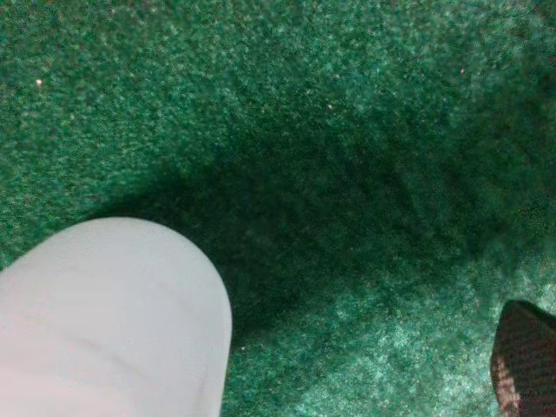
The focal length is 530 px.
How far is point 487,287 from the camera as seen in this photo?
7.10 inches

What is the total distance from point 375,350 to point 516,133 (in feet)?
0.28

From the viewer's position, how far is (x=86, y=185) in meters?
0.17

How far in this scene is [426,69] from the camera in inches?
6.40

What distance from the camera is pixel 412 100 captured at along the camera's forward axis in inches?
6.49

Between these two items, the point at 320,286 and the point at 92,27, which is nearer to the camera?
the point at 92,27

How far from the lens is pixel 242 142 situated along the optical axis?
169 millimetres

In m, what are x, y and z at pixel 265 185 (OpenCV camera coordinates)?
(-0.004, -0.007, 0.172)

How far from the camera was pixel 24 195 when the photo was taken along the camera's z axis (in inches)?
6.80

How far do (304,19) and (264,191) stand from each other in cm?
5.4

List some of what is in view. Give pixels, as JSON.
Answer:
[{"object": "cup", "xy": [104, 321]}]

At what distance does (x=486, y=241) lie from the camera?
0.18 m

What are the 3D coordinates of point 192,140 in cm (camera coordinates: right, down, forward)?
(-2.7, -2.1, 16.8)

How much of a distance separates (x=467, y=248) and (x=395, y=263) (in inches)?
0.95

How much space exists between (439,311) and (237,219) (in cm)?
7.6

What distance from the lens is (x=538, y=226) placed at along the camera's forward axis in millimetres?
175
